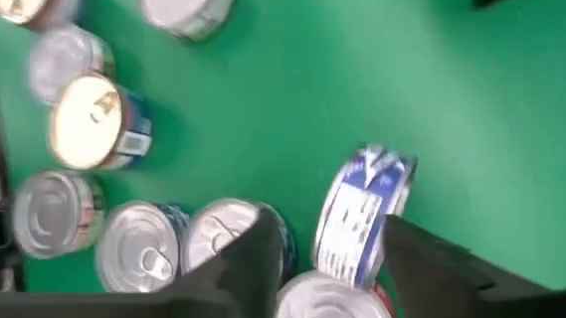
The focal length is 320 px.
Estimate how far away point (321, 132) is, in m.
0.254
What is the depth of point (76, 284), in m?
0.320
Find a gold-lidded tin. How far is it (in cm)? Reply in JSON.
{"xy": [99, 124], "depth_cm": 27.4}
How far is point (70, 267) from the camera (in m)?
0.325
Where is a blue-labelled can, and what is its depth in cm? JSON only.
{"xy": [367, 195], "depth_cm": 15.6}
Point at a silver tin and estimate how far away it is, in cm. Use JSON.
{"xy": [137, 244], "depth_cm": 25.6}
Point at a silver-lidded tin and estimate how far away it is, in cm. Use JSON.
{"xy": [58, 208], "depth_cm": 29.0}
